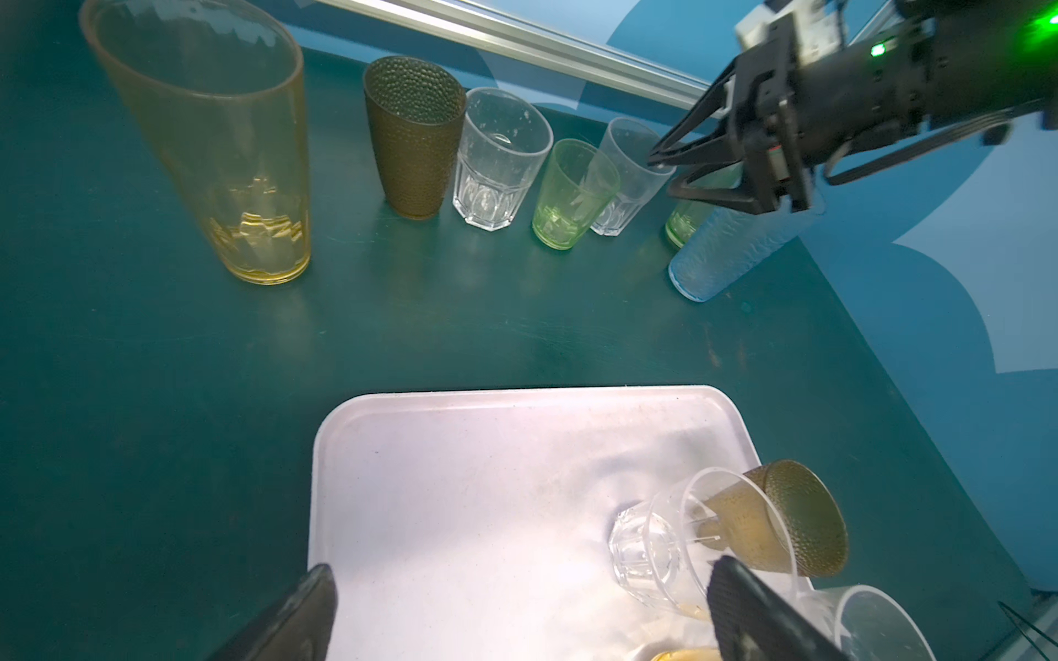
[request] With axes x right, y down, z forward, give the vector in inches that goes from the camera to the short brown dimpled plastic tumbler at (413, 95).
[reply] [-3.5, -8.2, 12.1]
